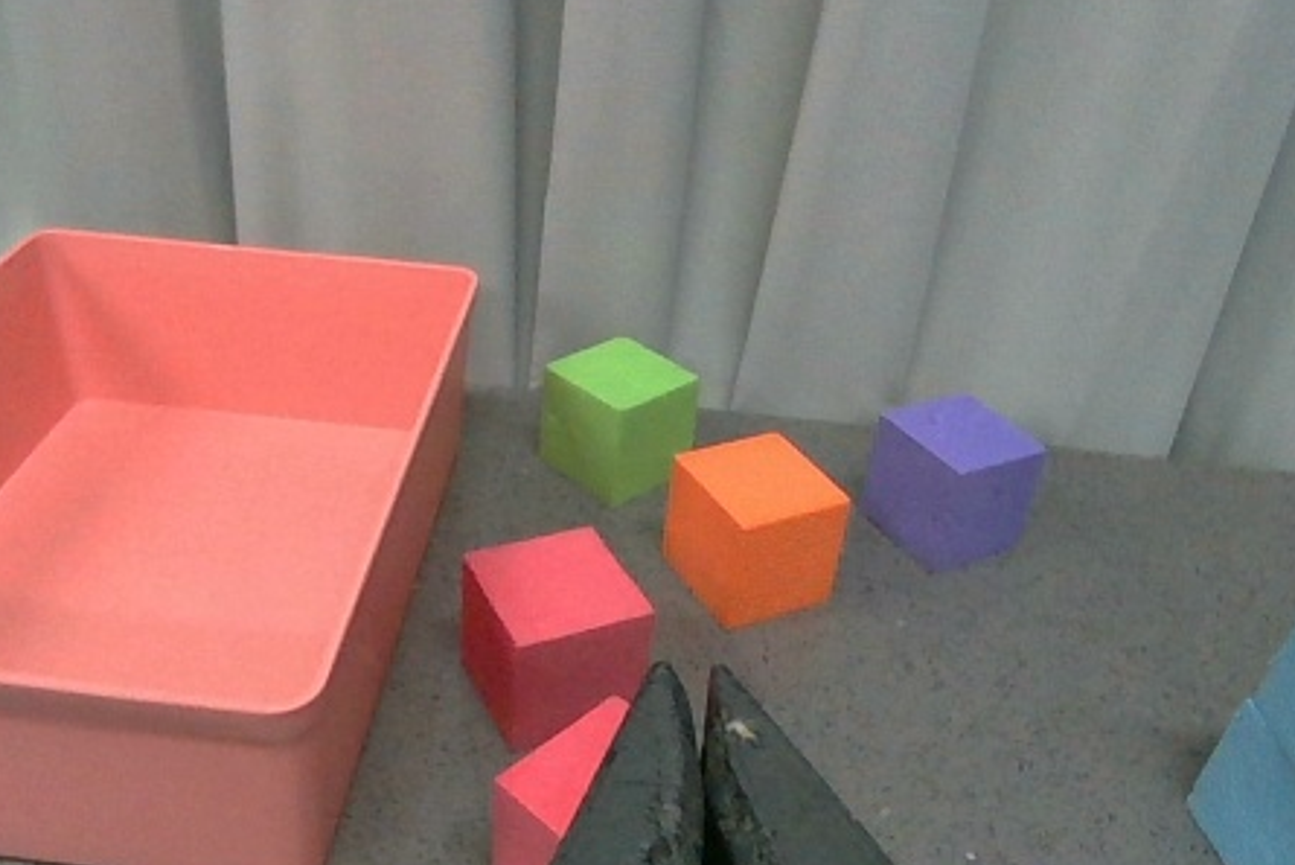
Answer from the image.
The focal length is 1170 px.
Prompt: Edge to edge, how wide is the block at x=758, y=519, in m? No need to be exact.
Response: 0.09 m

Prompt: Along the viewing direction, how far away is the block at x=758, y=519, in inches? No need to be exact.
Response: 20 in

